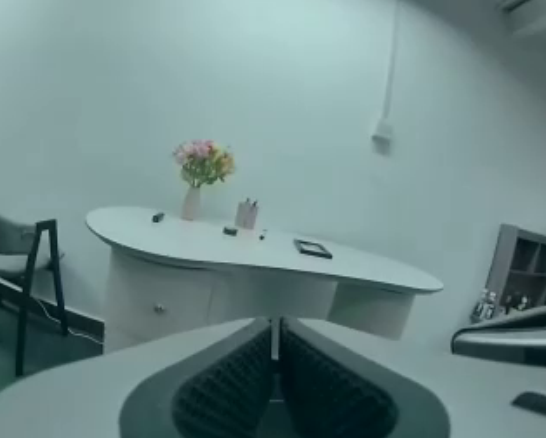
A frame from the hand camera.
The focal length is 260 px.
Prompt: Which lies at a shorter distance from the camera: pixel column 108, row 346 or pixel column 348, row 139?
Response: Pixel column 108, row 346

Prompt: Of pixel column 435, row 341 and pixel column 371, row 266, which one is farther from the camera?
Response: Pixel column 435, row 341

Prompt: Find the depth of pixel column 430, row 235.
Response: 1.35 metres

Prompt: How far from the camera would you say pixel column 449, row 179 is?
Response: 1.31 metres

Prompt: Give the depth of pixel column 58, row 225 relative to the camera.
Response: 1.16 metres

